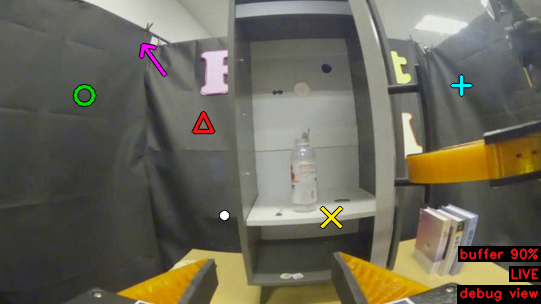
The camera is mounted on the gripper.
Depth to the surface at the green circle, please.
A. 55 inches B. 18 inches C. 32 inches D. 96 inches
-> C.
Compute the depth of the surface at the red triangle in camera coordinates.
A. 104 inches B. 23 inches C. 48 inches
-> C.
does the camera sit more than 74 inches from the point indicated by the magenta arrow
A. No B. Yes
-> A.
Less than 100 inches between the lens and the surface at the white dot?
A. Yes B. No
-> A.
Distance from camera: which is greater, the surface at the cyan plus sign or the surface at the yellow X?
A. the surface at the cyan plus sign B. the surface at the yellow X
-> A.
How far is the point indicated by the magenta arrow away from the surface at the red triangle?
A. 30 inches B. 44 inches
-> A.
